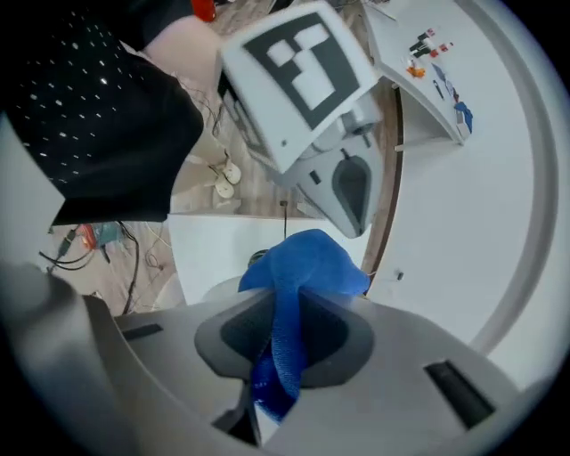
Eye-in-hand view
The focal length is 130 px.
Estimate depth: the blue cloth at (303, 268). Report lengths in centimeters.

about 10.5 cm

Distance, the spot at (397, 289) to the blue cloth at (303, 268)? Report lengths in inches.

about 63.3 in

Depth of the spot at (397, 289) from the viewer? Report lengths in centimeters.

about 106.6 cm

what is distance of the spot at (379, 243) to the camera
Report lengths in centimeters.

about 145.9 cm

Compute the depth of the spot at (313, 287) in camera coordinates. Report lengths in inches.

about 3.9 in

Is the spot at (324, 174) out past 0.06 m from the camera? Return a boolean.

true

